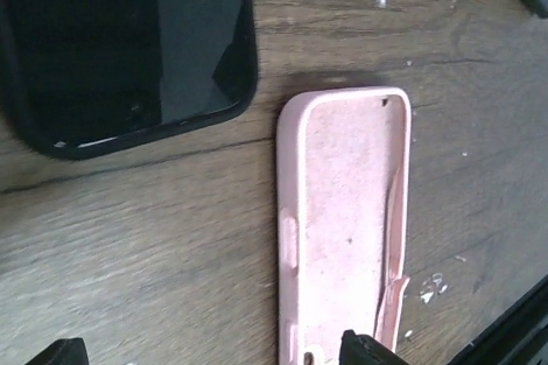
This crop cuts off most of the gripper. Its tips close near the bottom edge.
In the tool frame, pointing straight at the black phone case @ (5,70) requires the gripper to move up.
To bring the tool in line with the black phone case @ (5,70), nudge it left.
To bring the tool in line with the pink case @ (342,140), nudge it right.
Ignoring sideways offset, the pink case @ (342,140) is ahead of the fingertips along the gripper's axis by 4.2 in.
